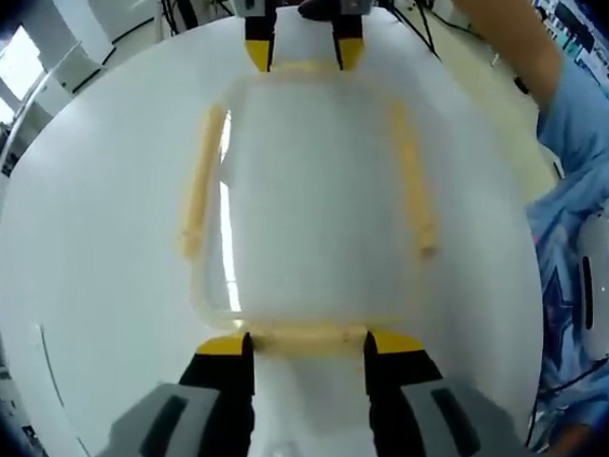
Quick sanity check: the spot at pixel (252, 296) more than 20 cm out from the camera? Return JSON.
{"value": false}

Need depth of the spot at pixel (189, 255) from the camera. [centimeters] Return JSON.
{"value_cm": 13.0}

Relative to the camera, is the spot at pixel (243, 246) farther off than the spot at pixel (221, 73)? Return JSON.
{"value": false}

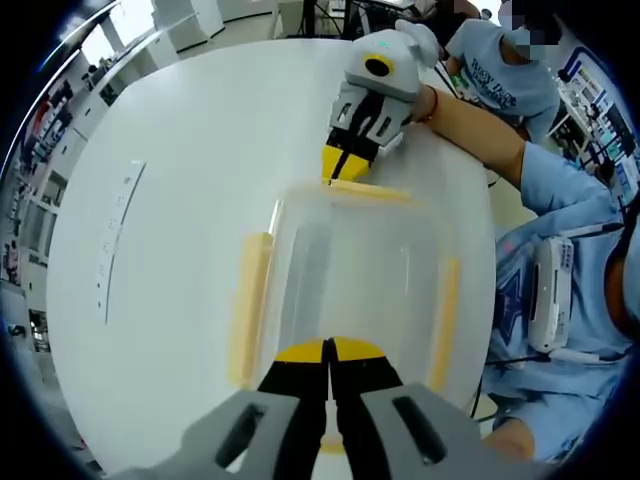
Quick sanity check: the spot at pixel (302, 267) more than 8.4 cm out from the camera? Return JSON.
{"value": true}

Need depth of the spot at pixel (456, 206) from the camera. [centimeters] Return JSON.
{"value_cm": 22.2}

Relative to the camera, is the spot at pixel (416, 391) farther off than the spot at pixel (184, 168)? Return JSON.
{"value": false}

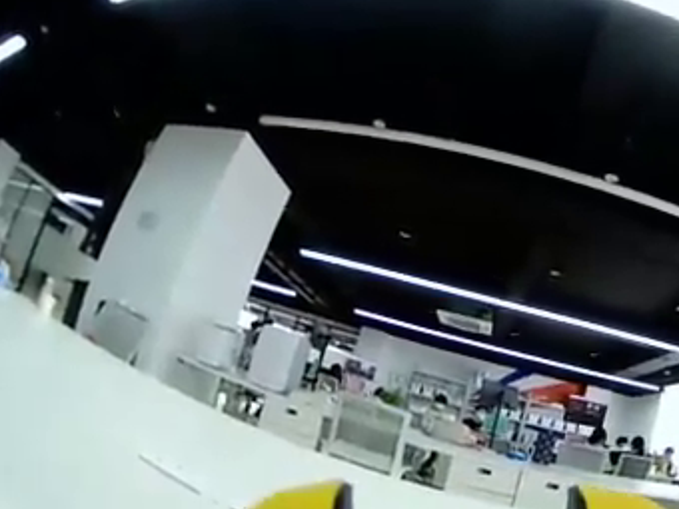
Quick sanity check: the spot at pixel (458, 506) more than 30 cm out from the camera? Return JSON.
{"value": true}

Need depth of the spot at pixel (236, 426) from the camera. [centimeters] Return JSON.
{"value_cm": 101.7}

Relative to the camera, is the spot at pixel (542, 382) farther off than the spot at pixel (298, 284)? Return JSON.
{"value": false}

